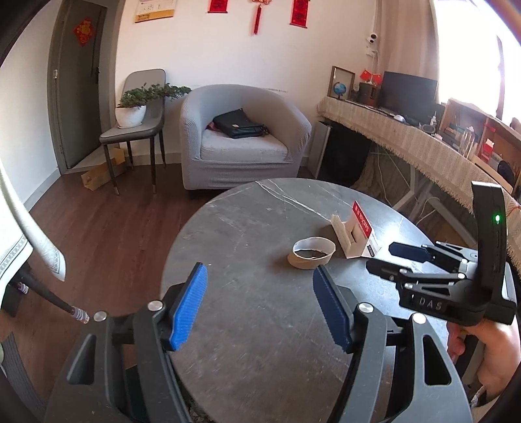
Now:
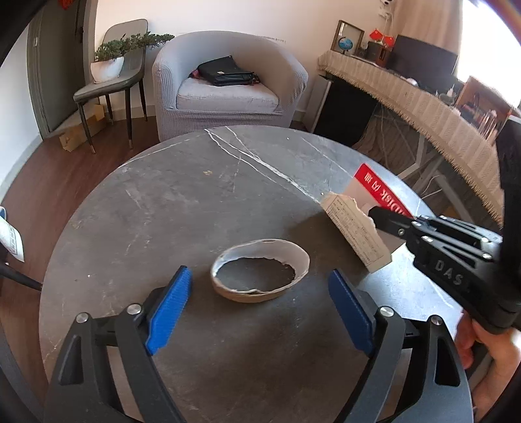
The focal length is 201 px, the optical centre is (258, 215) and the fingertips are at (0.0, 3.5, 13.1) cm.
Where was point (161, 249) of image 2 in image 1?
[256, 248]
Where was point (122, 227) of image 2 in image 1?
[226, 238]
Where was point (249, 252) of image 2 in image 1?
[306, 244]
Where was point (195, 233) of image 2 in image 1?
[273, 240]
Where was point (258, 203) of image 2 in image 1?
[302, 224]
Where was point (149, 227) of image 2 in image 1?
[245, 238]
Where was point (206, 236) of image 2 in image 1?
[279, 241]
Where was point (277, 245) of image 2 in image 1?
[320, 240]
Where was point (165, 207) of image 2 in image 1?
[251, 227]
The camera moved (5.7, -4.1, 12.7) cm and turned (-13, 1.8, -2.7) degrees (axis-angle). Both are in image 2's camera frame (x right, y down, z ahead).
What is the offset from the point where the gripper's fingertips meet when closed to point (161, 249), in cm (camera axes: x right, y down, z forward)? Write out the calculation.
Match in image 1: (256, 248)
Lens distortion: too large to triangulate
Depth by eye ≈ 12.9 cm
Right of the camera ≈ -6.9 cm
Down from the camera ≈ 2.4 cm
From the fingertips = (right, down, depth) − fingertips = (-6.9, 2.4, 12.9) − (0.0, 3.5, 13.1) = (-6.9, -1.1, -0.2) cm
Between the fingers? no
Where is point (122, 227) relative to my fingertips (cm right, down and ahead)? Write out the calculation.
Match in image 1: (226, 238)
Lens distortion: too large to triangulate
Depth by eye ≈ 13.2 cm
Right of the camera ≈ -10.8 cm
Down from the camera ≈ 1.0 cm
From the fingertips = (right, down, depth) − fingertips = (-10.8, 1.0, 13.2) − (0.0, 3.5, 13.1) = (-10.8, -2.5, 0.1) cm
Between the fingers? no
